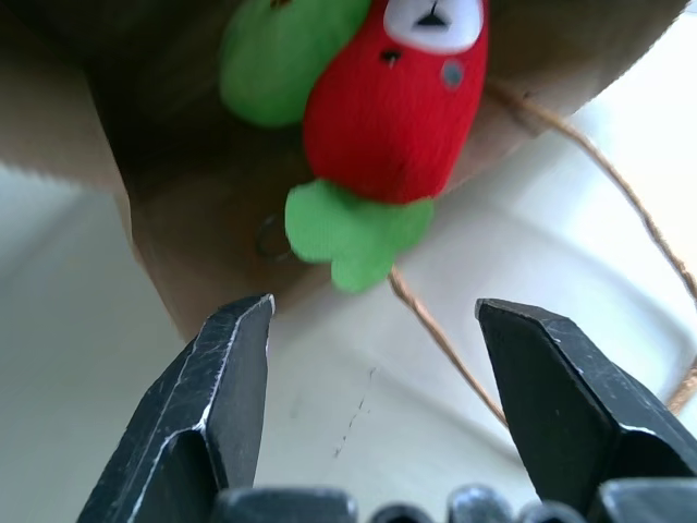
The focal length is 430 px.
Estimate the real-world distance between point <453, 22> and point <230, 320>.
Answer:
4.1 in
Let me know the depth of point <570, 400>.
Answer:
2.6 in
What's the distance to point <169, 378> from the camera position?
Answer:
2.6 in
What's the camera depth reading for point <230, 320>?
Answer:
3.0 in
